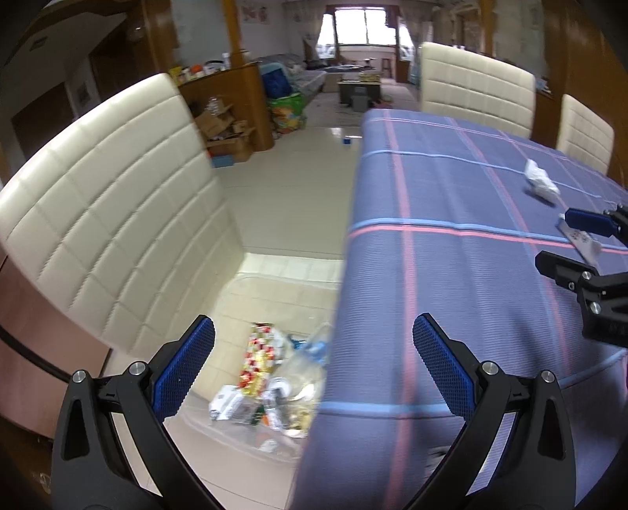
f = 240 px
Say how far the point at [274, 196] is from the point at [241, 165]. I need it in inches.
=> 26.3 in
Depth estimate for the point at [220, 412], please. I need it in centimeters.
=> 28.0 cm
